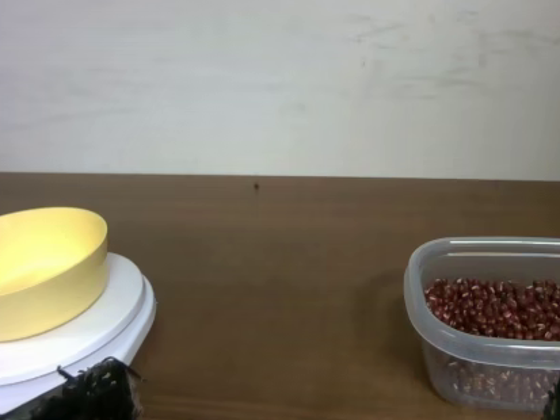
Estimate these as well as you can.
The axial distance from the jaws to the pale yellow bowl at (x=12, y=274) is 225 mm.
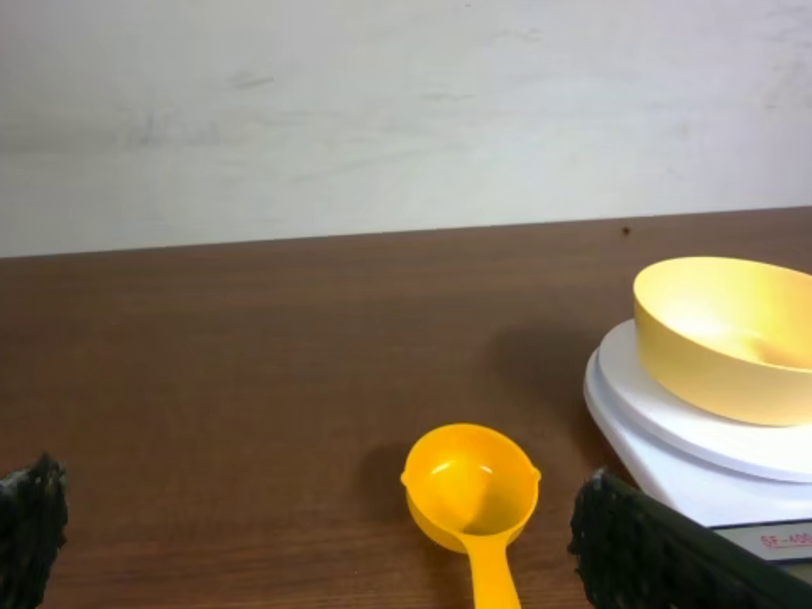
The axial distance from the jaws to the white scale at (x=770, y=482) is 133 mm.
